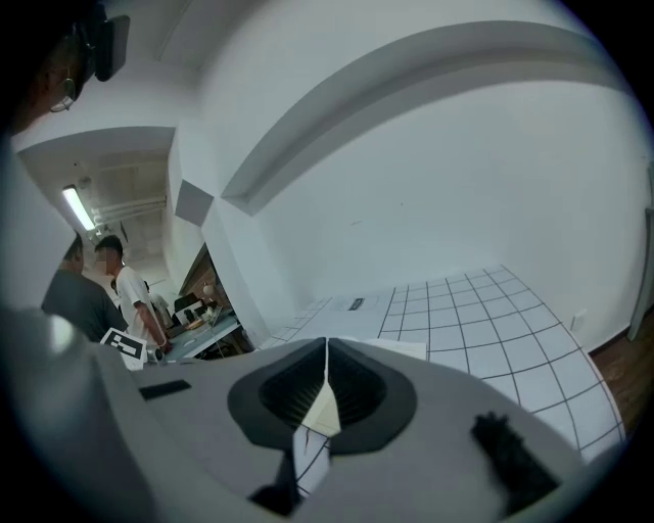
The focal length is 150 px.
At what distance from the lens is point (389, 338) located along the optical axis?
322 millimetres

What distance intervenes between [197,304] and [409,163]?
226.4 centimetres

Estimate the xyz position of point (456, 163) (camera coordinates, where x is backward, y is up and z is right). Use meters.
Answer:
(-0.342, 0.294, 0.384)

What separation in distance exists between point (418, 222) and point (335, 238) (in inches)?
12.51

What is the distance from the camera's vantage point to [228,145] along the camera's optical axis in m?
0.569

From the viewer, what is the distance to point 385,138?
16.38 inches

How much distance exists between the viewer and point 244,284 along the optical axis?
2.476 feet

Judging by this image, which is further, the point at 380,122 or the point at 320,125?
the point at 320,125

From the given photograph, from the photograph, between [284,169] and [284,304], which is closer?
[284,169]

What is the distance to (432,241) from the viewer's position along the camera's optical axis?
0.453 meters

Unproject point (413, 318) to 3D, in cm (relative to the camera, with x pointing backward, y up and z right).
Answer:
(-35.4, -14.7, 21.6)

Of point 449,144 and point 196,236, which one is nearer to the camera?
point 449,144

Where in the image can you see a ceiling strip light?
(77, 209)

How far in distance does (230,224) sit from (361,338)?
0.818 metres

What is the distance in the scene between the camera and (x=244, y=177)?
2.138 ft

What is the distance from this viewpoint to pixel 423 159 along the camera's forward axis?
38.7 cm

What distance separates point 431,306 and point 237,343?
2445 millimetres

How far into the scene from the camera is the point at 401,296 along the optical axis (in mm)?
481
